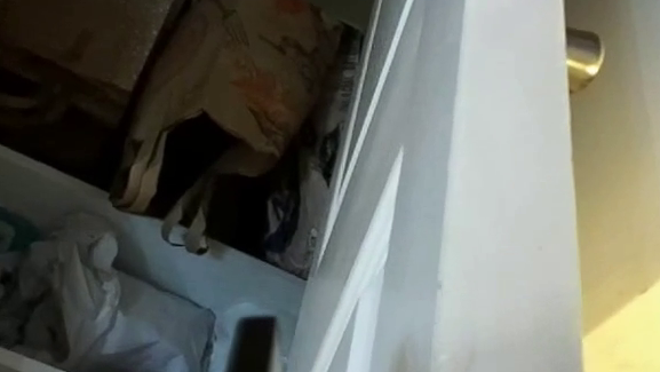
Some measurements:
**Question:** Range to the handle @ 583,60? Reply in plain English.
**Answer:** About 15.6 inches.

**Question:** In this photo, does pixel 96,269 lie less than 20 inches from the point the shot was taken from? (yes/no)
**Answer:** no

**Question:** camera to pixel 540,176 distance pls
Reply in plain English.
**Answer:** Estimated at 9.0 inches.

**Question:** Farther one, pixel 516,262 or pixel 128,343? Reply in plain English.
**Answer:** Pixel 128,343 lies farther out.

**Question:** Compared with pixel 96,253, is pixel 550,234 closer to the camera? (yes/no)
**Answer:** yes

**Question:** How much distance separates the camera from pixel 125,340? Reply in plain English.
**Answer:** Its depth is about 46.0 inches.

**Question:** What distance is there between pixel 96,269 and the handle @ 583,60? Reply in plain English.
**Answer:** I'd say 35.8 inches.

